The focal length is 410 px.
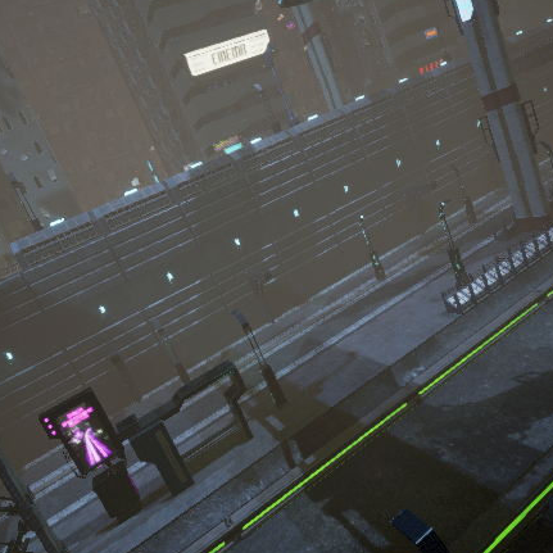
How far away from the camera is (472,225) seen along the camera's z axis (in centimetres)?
3803

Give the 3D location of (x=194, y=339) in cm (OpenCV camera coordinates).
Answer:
(-661, 495, 3208)

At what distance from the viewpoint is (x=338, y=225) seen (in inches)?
1475

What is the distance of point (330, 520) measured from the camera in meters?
15.6

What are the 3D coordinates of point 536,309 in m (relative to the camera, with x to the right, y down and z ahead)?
(13.82, 1.76, 23.37)

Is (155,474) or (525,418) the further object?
(155,474)

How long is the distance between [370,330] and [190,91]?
32.9 m

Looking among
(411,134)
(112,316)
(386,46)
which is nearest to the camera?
(112,316)

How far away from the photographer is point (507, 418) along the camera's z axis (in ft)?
56.3

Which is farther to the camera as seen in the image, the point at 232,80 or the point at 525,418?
the point at 232,80

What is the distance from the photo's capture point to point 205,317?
32.2 m

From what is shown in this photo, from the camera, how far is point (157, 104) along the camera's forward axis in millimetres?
45653

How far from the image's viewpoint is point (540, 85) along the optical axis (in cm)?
4924

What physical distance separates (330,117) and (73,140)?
43130 millimetres

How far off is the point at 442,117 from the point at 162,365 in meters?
35.8

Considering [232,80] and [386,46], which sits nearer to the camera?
[232,80]

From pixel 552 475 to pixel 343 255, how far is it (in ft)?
85.7

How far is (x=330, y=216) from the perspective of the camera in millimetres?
37051

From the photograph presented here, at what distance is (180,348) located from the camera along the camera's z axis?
104 feet

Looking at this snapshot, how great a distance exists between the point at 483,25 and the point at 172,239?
25005 millimetres

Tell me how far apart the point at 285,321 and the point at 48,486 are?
1956 cm

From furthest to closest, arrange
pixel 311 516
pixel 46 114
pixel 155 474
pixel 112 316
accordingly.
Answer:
1. pixel 46 114
2. pixel 112 316
3. pixel 155 474
4. pixel 311 516

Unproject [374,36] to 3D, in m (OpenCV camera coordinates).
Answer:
(11.86, -29.87, 52.05)
